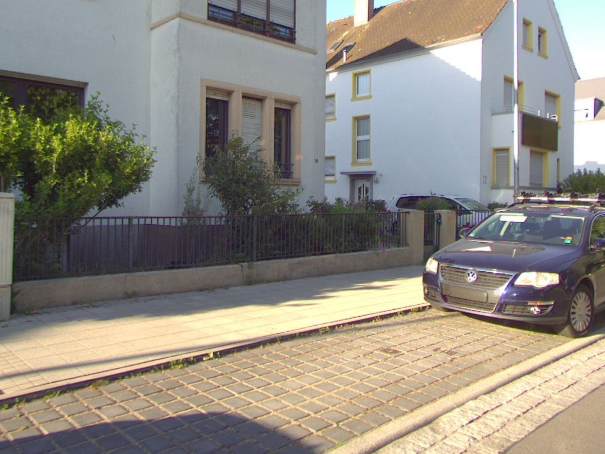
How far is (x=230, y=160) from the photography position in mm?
9322

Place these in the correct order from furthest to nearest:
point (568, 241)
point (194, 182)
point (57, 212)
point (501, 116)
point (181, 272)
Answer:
point (501, 116)
point (194, 182)
point (181, 272)
point (568, 241)
point (57, 212)

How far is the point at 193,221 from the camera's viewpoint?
855cm

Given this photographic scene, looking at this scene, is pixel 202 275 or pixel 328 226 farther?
pixel 328 226

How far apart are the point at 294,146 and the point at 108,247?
4.73 metres

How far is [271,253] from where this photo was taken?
30.3ft

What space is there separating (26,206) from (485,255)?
18.0 ft

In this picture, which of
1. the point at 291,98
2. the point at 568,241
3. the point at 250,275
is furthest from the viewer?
the point at 291,98

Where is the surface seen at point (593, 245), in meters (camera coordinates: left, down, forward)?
(-3.39, 0.19, 6.86)

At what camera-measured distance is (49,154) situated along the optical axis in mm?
6348

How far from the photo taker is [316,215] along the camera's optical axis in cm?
1025

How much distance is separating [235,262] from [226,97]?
404 cm

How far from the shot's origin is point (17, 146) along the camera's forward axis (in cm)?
617

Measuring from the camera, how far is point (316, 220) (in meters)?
10.3

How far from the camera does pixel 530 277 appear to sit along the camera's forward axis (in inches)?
250

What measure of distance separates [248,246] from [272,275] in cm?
62

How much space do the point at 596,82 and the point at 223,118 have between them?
1838 inches

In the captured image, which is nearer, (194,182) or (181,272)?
(181,272)

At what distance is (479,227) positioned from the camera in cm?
804

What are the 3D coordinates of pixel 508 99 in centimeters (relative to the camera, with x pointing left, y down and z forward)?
(-832, -505, 2295)

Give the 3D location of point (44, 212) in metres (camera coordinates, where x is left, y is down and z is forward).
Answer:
(3.18, -0.16, 6.27)

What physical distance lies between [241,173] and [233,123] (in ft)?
5.52

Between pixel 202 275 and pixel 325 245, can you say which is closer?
pixel 202 275
